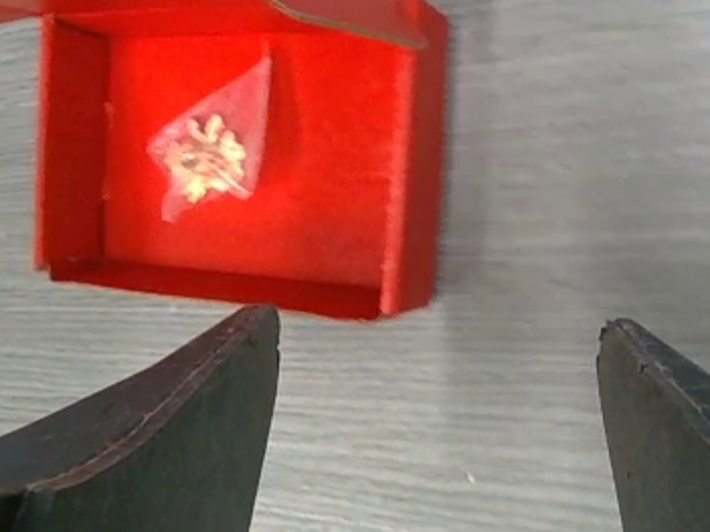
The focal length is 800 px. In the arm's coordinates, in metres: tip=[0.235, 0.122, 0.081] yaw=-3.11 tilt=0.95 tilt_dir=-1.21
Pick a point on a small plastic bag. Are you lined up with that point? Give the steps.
Small plastic bag: pixel (207, 152)
Where the gripper would land if lowered straight down: (543, 303)
Gap right in the image: about -0.108 m
Gap up in the image: about 0.042 m
Image right, in the arm's axes = (cos(yaw), sin(yaw)) = (cos(-3.11), sin(-3.11)) = (-1.000, -0.032)
Image up, in the arm's axes = (-sin(yaw), cos(yaw)) = (0.032, -1.000)
Move = gap right * image right + gap up * image up = -0.108 * (-1.000, -0.032) + 0.042 * (0.032, -1.000) = (0.109, -0.039) m
Target = tip + move = (0.235, 0.122) + (0.109, -0.039) = (0.344, 0.083) m
Length of the move = sqrt(0.109^2 + (-0.039)^2) = 0.116 m
Lined up (within 0.02 m)? 0.116 >= 0.02, so no
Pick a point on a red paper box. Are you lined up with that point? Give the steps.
Red paper box: pixel (166, 43)
Where the gripper would land if lowered straight down: (543, 303)
Gap right in the image: about -0.125 m
Gap up in the image: about 0.079 m
Image right, in the arm's axes = (cos(yaw), sin(yaw)) = (cos(-3.11), sin(-3.11)) = (-1.000, -0.032)
Image up, in the arm's axes = (-sin(yaw), cos(yaw)) = (0.032, -1.000)
Move = gap right * image right + gap up * image up = -0.125 * (-1.000, -0.032) + 0.079 * (0.032, -1.000) = (0.128, -0.075) m
Target = tip + move = (0.235, 0.122) + (0.128, -0.075) = (0.363, 0.047) m
Length of the move = sqrt(0.128^2 + (-0.075)^2) = 0.148 m
Lined up (within 0.02 m)? 0.148 >= 0.02, so no
